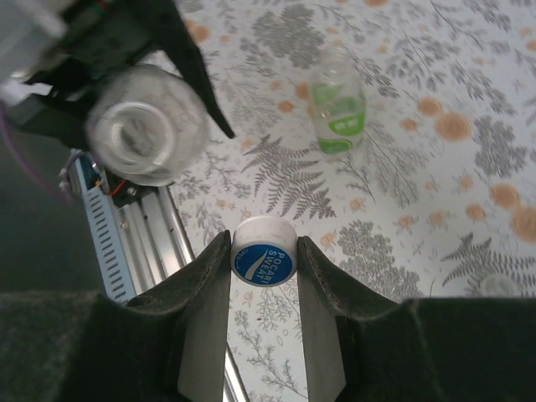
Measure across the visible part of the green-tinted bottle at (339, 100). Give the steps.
Physical size ≈ 6.0 cm
Endpoints: (310, 100), (366, 100)
Size in pixels = 366 - 310 = 56 px
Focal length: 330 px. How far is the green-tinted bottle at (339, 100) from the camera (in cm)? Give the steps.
Distance = focal length * physical size / size in pixels = 330 * 6.0 / 56 = 35.4 cm
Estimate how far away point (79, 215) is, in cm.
50.8
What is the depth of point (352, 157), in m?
0.441
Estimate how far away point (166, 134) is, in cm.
15.5
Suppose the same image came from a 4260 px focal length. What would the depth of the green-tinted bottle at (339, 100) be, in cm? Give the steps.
Distance = focal length * physical size / size in pixels = 4260 * 6.0 / 56 = 456.4 cm
